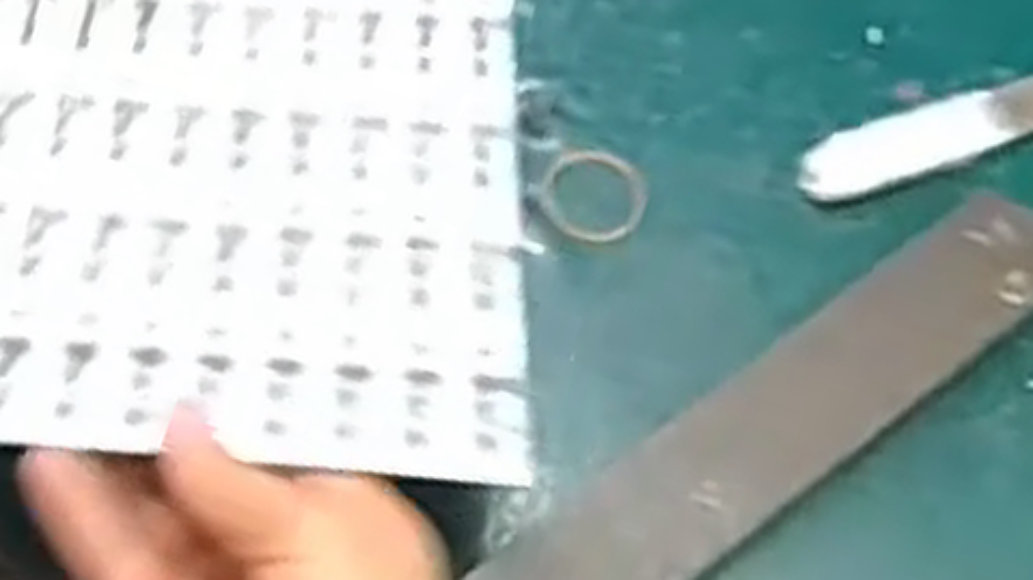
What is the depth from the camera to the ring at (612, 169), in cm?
50.9
